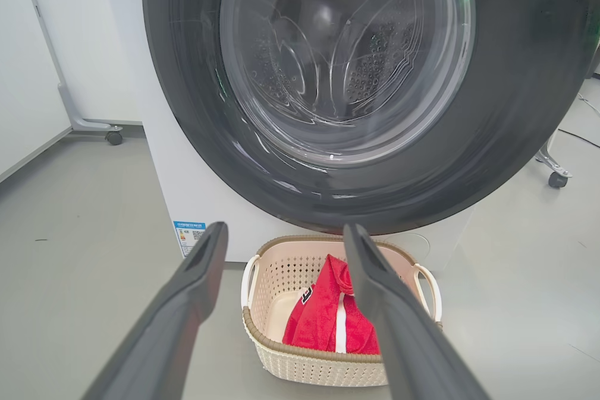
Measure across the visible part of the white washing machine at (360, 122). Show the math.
True size: about 53.1 cm
Endpoints: (143, 122), (558, 122)
Size in pixels = 558 - 143 = 415 px
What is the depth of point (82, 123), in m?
1.131
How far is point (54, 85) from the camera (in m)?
1.004
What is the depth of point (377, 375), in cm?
39.3
